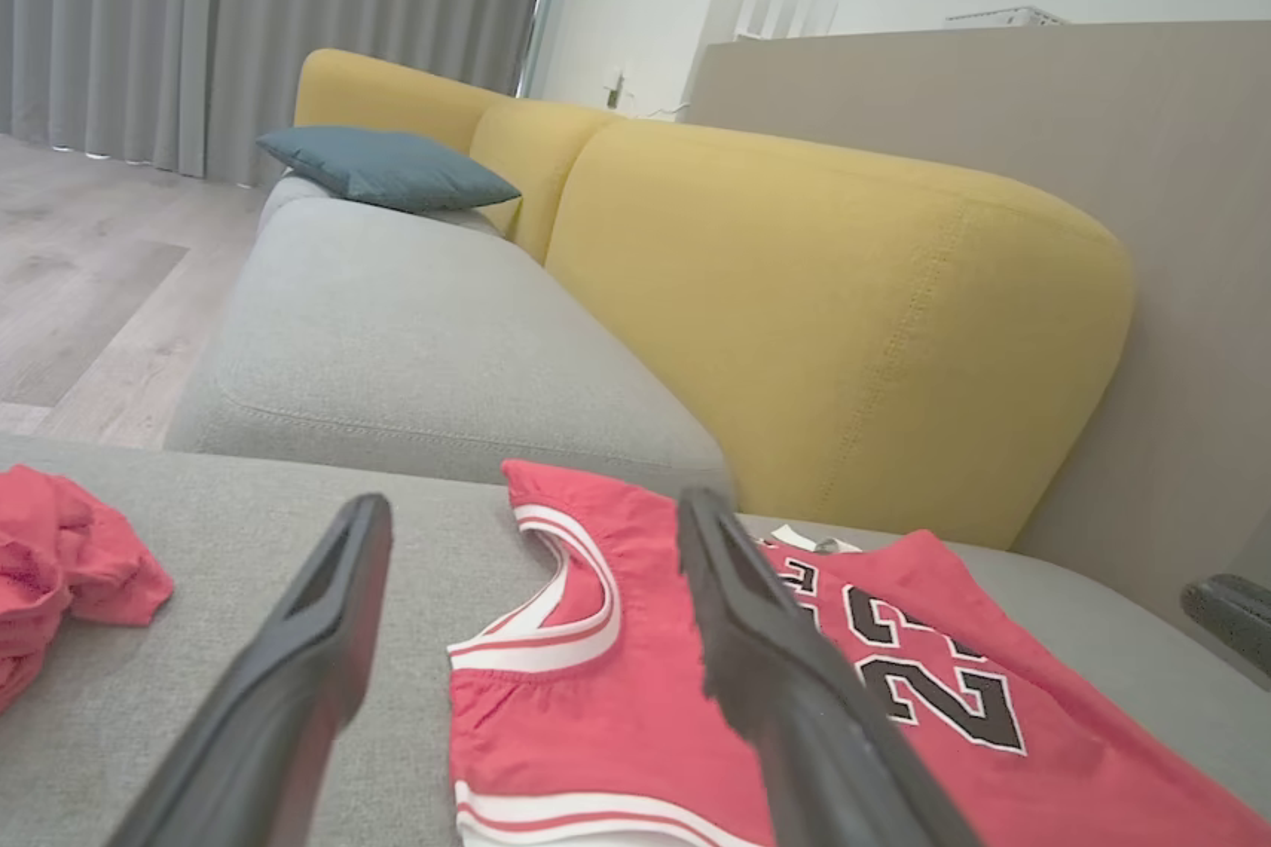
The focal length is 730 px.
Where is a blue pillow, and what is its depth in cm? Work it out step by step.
Position in the image: (381, 168)
Edge pixels: (262, 148), (517, 190)
Span in pixels = √((517 − 262)² + (190 − 148)²) = 258 px
Real span ≈ 62.7 cm
Depth = focal length × real span / span in pixels = 730 × 62.7 / 258 = 177.4 cm
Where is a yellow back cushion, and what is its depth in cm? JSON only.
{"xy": [868, 302], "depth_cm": 69.5}
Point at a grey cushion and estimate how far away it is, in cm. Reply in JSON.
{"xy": [414, 361], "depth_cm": 71.9}
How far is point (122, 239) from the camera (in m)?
2.106
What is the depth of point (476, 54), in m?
3.404
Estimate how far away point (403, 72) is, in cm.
267.6
